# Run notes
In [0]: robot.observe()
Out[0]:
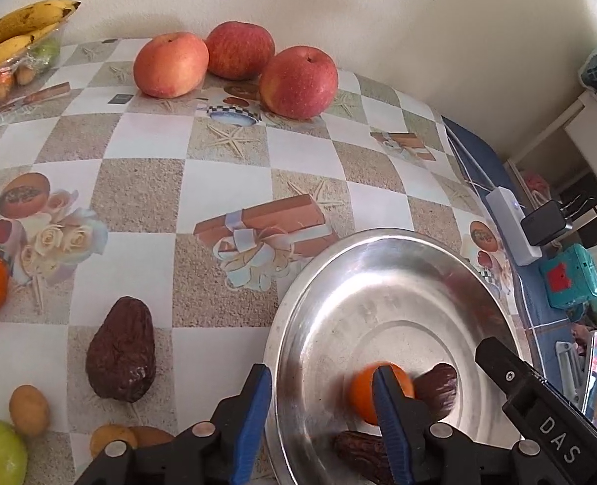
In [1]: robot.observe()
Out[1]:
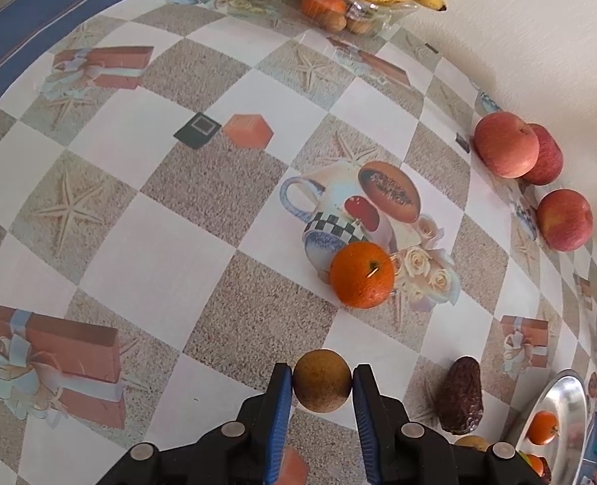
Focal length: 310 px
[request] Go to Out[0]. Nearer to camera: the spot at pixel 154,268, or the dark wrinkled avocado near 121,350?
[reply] The dark wrinkled avocado near 121,350
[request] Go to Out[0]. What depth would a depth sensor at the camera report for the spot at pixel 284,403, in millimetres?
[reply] Approx. 139 millimeters
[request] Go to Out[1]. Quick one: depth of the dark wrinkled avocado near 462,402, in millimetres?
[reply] Approx. 147 millimeters
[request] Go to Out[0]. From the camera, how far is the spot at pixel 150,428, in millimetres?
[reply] Approx. 124 millimeters
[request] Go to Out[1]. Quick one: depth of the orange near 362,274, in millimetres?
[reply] Approx. 150 millimeters
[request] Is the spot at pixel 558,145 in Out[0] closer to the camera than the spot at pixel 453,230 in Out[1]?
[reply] No
